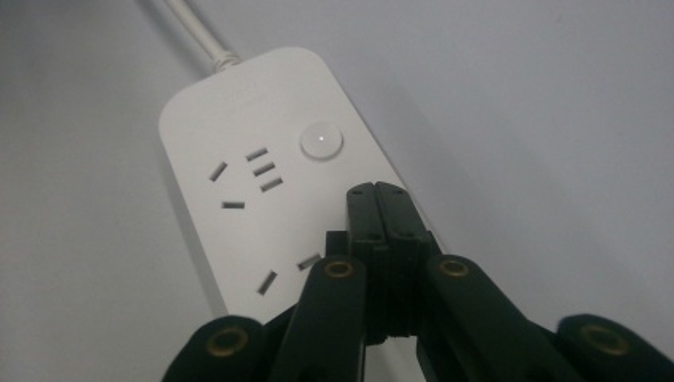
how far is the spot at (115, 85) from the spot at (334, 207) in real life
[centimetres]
13.6 centimetres

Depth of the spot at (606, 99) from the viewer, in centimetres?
16.0 centimetres

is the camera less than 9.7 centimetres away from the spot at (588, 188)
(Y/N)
N

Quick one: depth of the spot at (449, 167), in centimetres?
15.0 centimetres

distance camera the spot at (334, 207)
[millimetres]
113 millimetres

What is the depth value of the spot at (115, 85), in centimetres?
17.0 centimetres

